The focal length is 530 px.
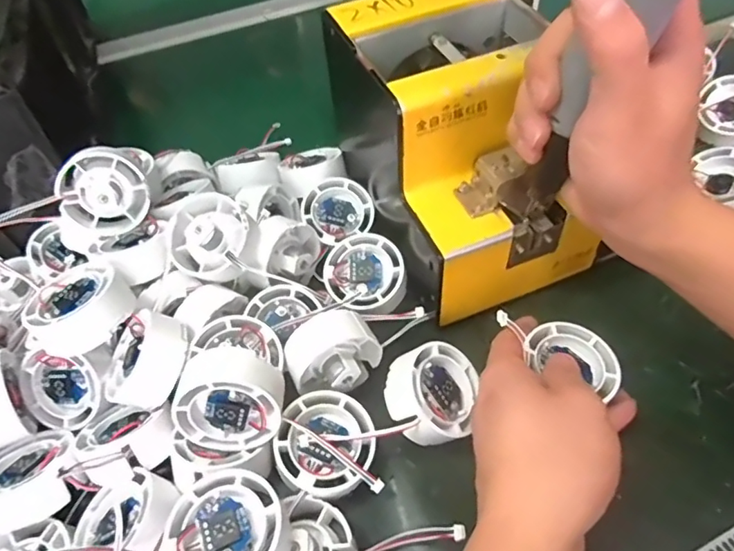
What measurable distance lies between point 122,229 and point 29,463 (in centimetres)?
15.1

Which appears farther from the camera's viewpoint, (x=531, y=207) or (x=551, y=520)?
(x=531, y=207)

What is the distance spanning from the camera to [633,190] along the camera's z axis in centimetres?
22.9

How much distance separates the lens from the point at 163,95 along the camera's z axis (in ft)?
4.543

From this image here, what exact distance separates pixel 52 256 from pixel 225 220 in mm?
146

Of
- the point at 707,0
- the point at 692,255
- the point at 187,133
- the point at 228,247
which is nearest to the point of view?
the point at 692,255

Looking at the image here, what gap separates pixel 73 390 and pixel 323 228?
19.3cm

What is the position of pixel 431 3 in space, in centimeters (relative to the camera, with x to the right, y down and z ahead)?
(4.2, -17.9, 34.8)

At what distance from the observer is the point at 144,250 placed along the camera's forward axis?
33.7cm

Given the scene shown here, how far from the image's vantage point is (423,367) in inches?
11.68

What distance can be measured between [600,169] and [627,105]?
2.8 cm

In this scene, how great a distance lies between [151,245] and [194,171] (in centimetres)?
10.1

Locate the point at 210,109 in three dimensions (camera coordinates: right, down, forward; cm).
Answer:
(-42.5, -45.3, 143.5)

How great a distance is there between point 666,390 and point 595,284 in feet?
0.262

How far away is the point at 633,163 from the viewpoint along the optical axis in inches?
8.72

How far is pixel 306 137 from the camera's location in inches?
58.47

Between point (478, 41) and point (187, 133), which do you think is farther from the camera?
point (187, 133)

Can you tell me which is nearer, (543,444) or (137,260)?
(543,444)

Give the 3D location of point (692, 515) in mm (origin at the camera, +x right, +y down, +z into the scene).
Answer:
(171, 126, 277)

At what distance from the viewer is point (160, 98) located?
138.8 centimetres

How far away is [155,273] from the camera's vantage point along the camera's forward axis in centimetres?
34.0

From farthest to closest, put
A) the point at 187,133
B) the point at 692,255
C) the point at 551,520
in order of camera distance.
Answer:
1. the point at 187,133
2. the point at 692,255
3. the point at 551,520

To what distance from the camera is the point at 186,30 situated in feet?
2.252
